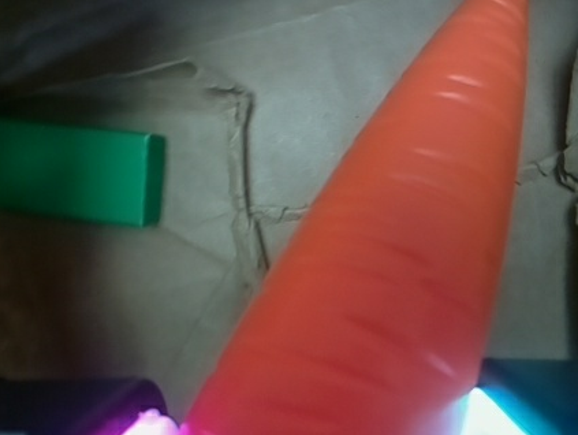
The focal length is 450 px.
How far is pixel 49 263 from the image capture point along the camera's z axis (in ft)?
0.522

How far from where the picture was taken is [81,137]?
5.57 inches

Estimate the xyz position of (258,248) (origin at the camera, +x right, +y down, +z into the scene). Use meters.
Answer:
(-0.010, 0.010, 0.155)

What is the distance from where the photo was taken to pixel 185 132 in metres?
0.152

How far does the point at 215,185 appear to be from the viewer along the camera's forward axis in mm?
154

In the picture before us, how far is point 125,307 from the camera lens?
0.160 m

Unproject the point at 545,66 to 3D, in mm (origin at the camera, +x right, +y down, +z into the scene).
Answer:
(85, -50, 146)

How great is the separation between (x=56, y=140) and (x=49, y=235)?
0.037 m

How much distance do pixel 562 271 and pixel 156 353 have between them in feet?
0.485

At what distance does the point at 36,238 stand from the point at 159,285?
0.047 m

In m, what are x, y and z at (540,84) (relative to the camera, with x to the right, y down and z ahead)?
(0.083, -0.044, 0.147)

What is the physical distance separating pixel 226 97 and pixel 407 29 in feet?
0.205

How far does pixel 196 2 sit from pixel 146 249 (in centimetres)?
8.3

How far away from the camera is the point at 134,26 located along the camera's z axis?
0.481 ft

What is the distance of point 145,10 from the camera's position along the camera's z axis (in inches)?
5.68

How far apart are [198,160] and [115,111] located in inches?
1.27

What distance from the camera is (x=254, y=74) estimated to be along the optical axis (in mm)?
149

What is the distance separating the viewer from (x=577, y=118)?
0.141 metres
